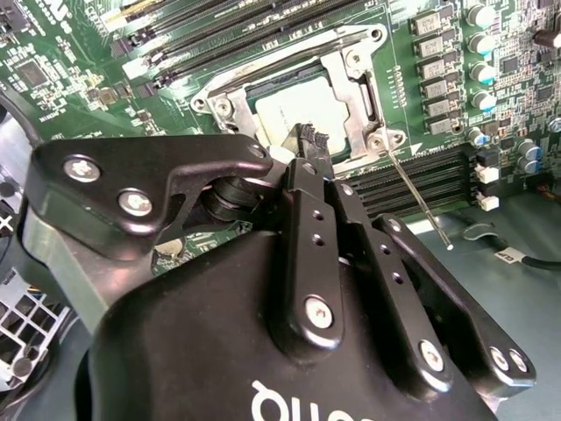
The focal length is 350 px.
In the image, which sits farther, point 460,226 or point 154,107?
point 460,226

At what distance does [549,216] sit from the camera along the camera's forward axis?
197mm

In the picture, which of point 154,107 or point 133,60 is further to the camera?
point 154,107

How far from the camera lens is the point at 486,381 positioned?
0.085 m

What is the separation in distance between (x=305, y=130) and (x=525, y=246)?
13.9cm

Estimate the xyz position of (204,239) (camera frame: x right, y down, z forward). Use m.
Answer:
(-0.052, 0.021, 0.245)

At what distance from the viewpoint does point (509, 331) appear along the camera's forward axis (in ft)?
0.530

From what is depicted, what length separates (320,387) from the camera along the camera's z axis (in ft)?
0.205

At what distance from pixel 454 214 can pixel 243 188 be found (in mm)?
168

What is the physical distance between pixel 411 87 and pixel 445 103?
0.019 meters

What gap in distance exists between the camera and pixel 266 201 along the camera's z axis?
0.121 m

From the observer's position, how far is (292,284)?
2.78 inches

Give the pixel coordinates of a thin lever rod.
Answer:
(416, 196)

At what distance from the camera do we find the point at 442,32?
16.3 cm

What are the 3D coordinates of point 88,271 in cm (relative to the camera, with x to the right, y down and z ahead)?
(-3.7, 1.2, 6.8)

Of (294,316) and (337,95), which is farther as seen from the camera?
(337,95)

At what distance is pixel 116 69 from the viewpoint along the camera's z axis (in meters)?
0.177

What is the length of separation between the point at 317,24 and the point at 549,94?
0.126 meters
